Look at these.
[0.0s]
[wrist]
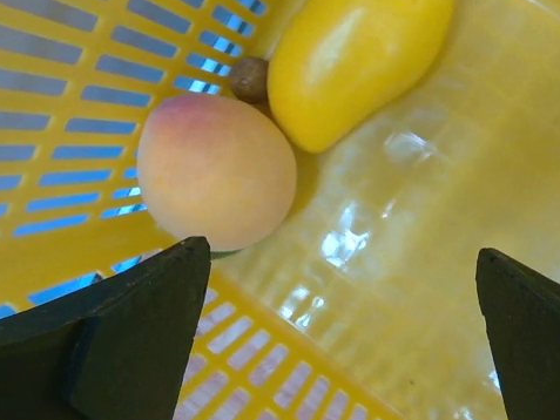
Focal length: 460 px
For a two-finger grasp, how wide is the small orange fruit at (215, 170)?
Around 7.9 cm across.
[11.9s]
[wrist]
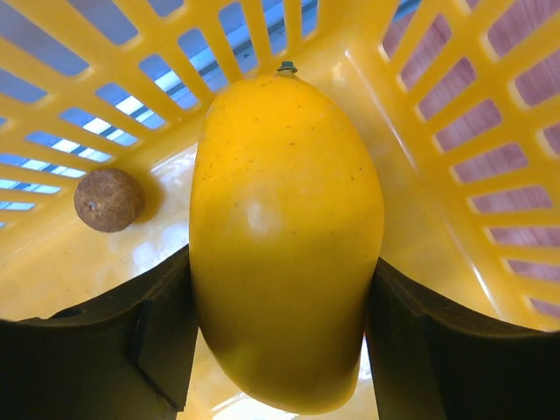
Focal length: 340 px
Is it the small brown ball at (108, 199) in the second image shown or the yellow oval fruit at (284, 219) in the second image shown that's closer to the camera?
Should be the yellow oval fruit.
